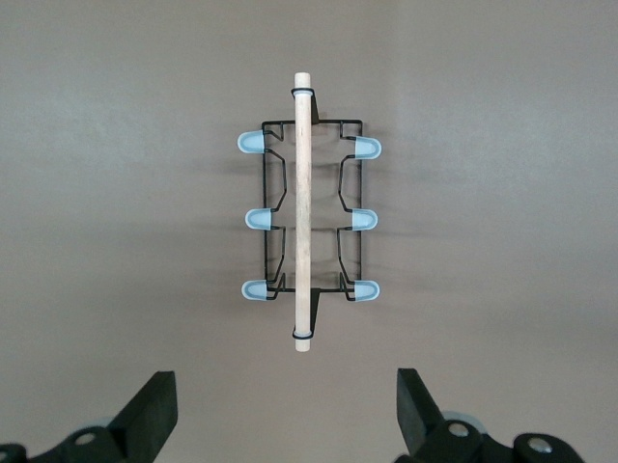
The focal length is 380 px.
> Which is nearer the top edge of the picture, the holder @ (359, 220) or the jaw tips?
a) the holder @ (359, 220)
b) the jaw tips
a
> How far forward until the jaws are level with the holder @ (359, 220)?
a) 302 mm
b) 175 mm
a
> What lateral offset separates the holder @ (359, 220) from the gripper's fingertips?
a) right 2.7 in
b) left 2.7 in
a
